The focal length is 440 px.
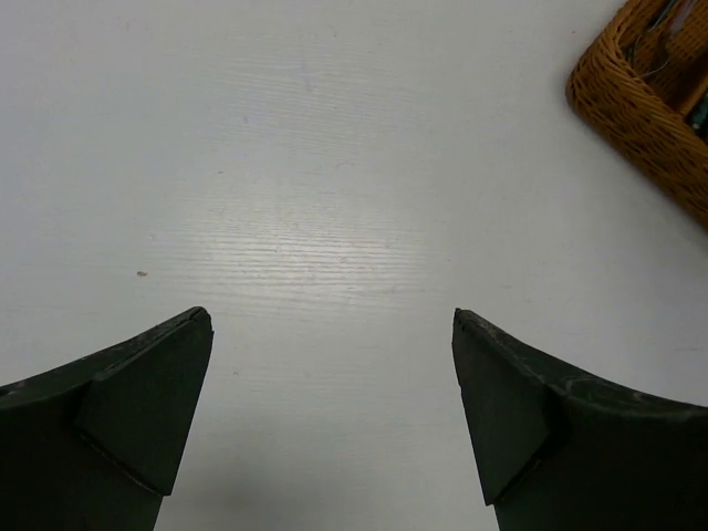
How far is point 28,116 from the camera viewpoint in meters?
0.34

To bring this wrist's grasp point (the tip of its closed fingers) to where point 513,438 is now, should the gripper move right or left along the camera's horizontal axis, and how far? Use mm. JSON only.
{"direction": "right", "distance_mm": 42}

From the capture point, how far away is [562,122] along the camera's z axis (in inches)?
16.86

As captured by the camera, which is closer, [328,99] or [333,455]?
[333,455]

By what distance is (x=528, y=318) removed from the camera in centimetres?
38.3

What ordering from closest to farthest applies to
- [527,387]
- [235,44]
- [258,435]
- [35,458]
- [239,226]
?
1. [35,458]
2. [527,387]
3. [258,435]
4. [239,226]
5. [235,44]

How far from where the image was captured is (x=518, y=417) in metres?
0.09

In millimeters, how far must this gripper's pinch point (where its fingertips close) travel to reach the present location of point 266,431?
214

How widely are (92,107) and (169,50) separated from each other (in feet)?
0.27

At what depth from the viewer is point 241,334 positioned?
336 millimetres

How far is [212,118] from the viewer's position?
0.36 meters

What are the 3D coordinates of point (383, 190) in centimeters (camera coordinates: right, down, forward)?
(3.3, -6.9, 37.9)

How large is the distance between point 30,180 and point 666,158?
0.55 m

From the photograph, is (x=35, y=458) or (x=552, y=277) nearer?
(x=35, y=458)

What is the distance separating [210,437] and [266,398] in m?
0.05

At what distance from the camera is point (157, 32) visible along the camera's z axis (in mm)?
367

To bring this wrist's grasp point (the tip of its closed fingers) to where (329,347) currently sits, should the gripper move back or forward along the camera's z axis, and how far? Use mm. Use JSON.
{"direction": "forward", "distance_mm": 197}

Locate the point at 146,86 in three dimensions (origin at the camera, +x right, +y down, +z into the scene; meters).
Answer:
(-0.165, -0.152, 0.357)

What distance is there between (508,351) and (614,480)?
0.04 meters

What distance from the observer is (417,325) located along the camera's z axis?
1.192ft

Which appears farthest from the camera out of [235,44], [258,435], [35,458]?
[235,44]

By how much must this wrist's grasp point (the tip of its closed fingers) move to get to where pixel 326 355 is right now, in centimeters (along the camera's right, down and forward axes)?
(-1.0, 5.1, 19.6)

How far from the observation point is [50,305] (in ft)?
1.03

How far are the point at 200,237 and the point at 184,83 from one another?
5.29 inches

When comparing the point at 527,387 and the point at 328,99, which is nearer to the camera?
the point at 527,387

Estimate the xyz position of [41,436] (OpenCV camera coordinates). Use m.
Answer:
(-0.048, 0.026, 0.068)

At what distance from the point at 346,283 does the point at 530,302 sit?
16.7cm
